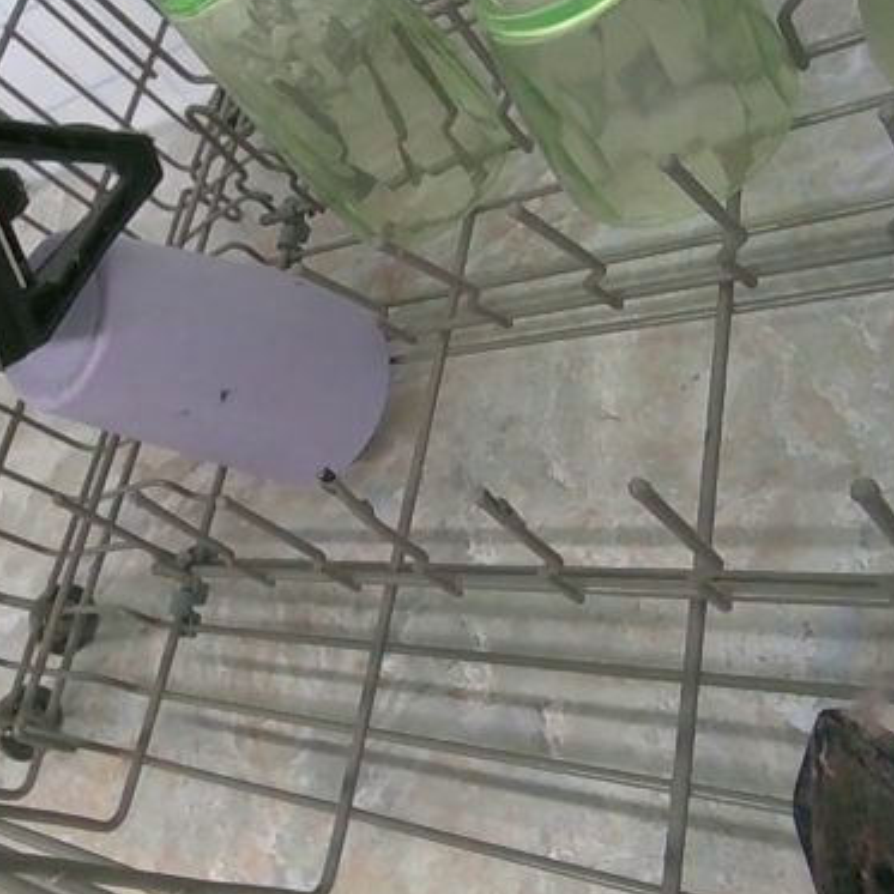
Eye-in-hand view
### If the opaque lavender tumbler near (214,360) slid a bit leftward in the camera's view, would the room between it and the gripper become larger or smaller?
larger

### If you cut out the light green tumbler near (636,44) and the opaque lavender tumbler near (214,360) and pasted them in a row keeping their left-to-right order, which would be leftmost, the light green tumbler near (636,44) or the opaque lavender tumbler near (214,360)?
the opaque lavender tumbler

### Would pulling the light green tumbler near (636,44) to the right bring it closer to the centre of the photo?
no

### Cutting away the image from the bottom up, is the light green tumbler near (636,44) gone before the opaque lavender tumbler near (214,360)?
no

